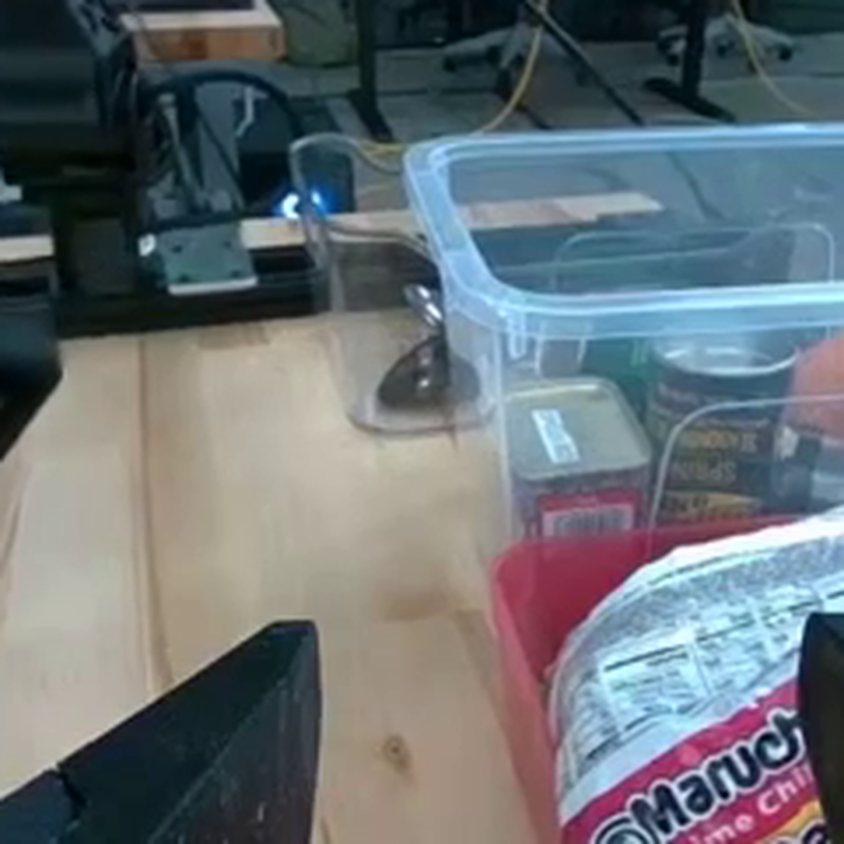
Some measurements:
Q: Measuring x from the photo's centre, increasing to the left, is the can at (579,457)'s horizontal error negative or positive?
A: negative
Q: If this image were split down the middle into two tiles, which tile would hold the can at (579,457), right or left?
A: right
